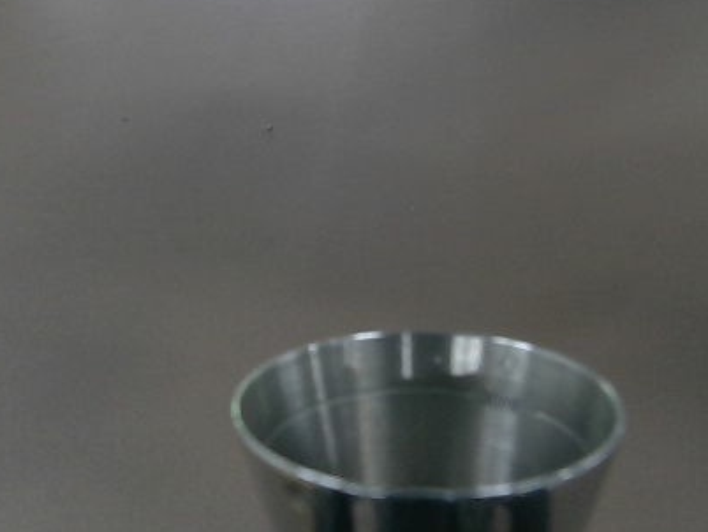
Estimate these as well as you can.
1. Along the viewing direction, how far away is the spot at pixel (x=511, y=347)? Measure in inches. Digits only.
5.0
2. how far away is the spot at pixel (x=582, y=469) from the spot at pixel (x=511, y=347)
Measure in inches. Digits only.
1.3
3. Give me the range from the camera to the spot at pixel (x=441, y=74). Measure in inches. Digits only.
19.9
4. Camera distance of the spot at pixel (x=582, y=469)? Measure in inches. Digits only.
3.7
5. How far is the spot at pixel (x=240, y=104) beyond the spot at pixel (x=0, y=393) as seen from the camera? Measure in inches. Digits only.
5.8
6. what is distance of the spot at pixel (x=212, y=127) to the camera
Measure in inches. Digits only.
19.2
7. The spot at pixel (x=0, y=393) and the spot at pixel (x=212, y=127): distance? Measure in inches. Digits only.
7.9
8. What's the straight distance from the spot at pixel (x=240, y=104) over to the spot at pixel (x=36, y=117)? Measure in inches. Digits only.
5.2
